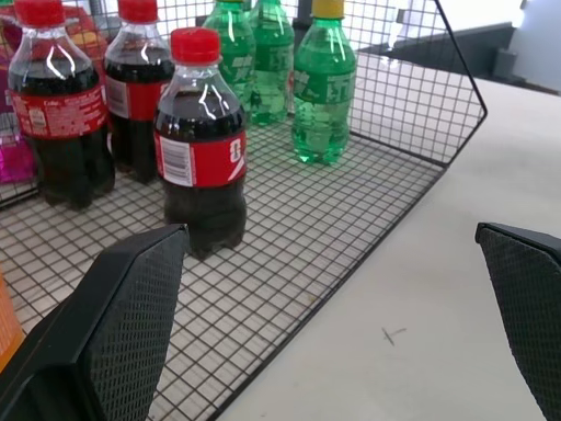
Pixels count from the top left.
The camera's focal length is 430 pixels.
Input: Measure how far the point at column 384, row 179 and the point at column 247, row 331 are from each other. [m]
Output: 0.230
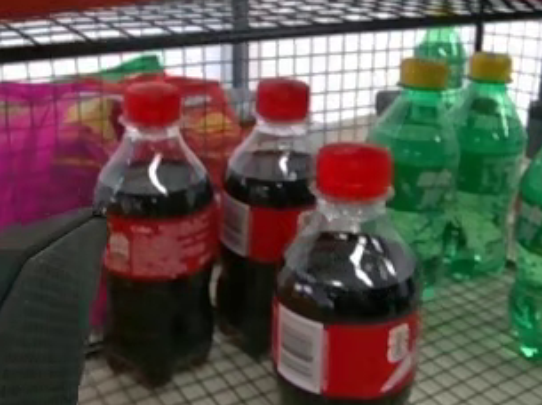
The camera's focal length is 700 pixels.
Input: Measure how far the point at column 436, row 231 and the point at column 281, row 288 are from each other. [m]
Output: 0.191
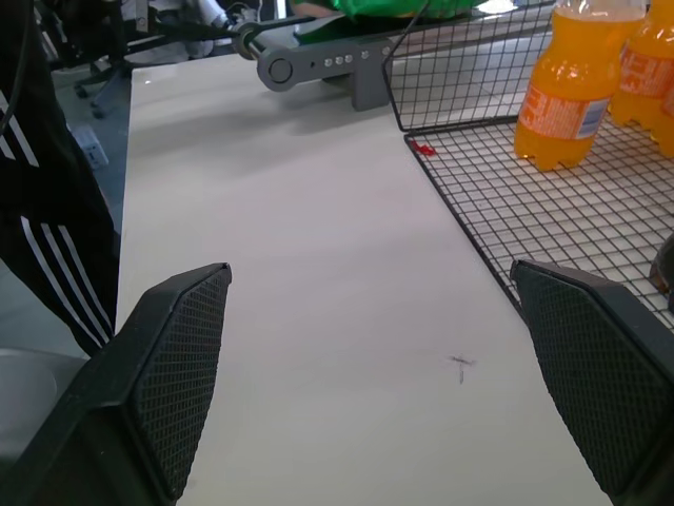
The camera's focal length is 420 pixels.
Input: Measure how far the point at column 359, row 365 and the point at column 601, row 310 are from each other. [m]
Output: 0.167
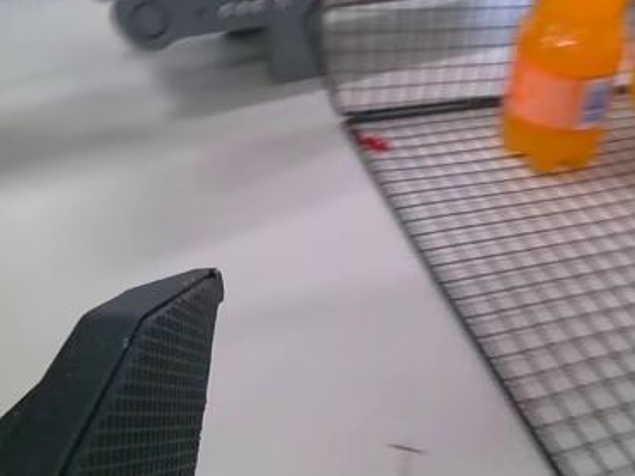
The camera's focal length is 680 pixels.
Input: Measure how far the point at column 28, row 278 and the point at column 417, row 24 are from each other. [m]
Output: 0.341
